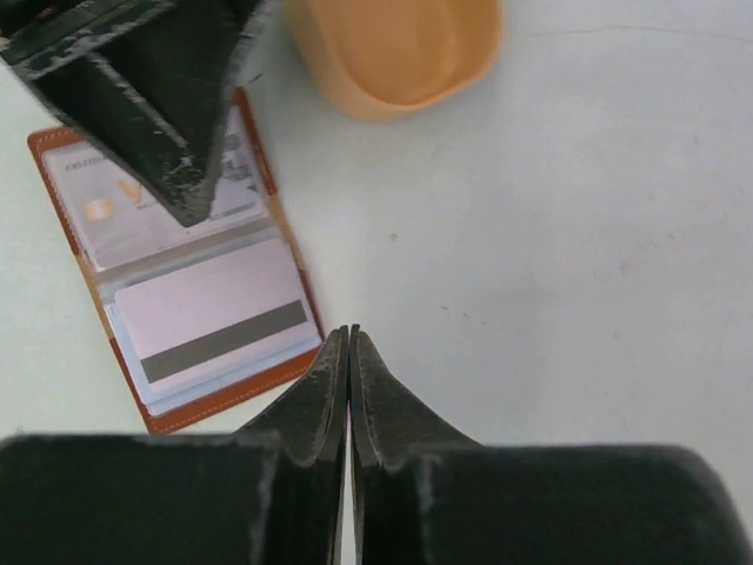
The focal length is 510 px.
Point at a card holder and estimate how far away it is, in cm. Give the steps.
Location: (198, 287)
Endpoints: (87, 288), (282, 215)
Size in pixels = √((282 − 87)² + (288 − 215)²) = 208 px
True size ≈ 10.3 cm
Distance = focal length × true size / size in pixels = 510 × 10.3 / 208 = 25.3 cm
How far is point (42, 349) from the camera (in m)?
0.243
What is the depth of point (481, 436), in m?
0.336
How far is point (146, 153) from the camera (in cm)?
17.7
